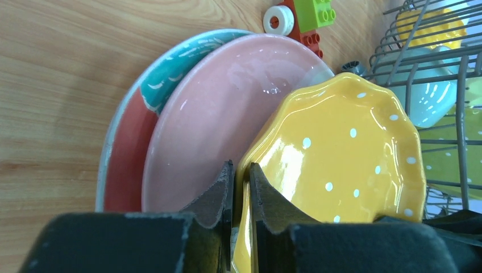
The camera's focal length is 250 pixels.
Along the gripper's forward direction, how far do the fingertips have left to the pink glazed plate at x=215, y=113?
Approx. 1 inch.

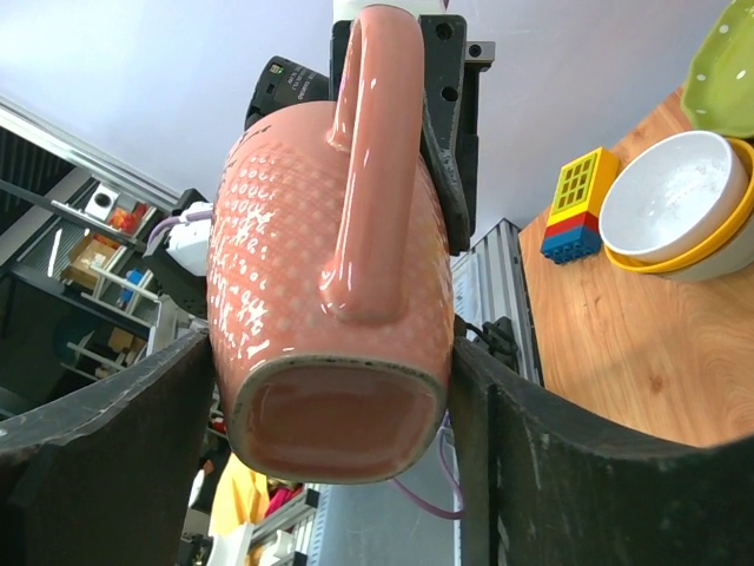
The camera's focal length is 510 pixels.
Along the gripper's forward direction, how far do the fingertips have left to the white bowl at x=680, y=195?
Approx. 9 inches.

